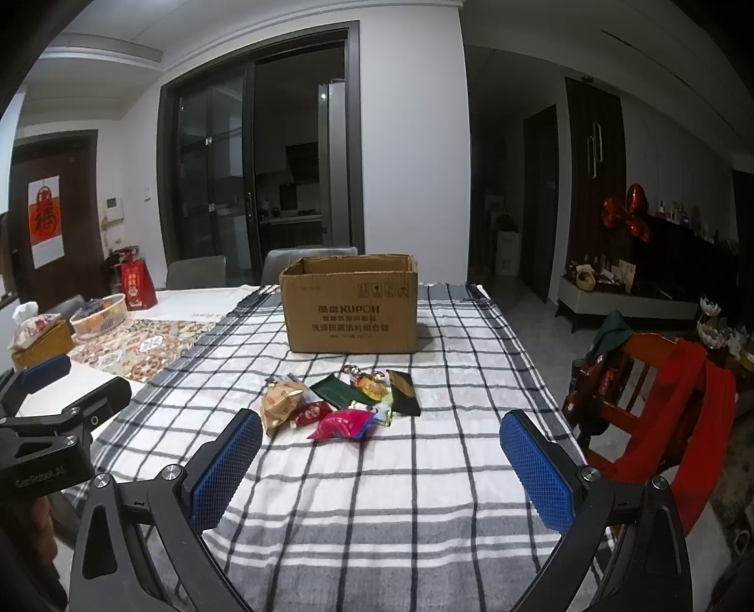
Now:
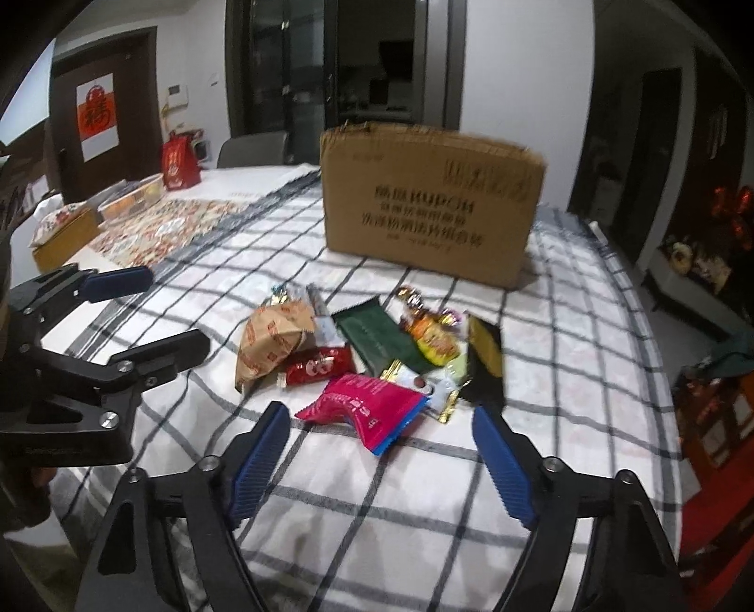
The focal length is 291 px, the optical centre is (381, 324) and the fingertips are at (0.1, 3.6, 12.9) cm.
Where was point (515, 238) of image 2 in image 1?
[408, 321]
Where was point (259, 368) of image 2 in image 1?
[278, 419]
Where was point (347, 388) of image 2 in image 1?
[332, 415]
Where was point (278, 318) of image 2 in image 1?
[285, 388]
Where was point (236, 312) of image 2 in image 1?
[244, 398]
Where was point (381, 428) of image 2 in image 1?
[355, 428]
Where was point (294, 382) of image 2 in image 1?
[300, 424]
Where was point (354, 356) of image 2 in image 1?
[329, 405]
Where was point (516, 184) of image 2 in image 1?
[401, 288]
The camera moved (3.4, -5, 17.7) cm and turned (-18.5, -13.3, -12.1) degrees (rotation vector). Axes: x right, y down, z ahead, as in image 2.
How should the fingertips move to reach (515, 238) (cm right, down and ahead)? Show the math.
Same point in image 1: (408, 321)
Lens distortion: too large to triangulate
Depth by eye ≈ 26.1 cm
Right of the camera ≈ 13.5 cm
Down from the camera ≈ -8.6 cm
From the fingertips = (right, down, depth) - fingertips = (13.5, -8.6, 26.1) - (0.1, 3.6, 12.9) = (13.4, -12.2, 13.2) cm
Between the fingers? no
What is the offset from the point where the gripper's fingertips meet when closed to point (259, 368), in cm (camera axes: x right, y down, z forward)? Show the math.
Same point in image 1: (278, 419)
Lens distortion: too large to triangulate
Depth by eye ≈ 20.1 cm
Right of the camera ≈ -9.1 cm
Down from the camera ≈ 3.3 cm
From the fingertips = (right, down, depth) - fingertips = (-9.1, 3.3, 20.1) - (0.1, 3.6, 12.9) = (-9.2, -0.3, 7.2) cm
Between the fingers? no
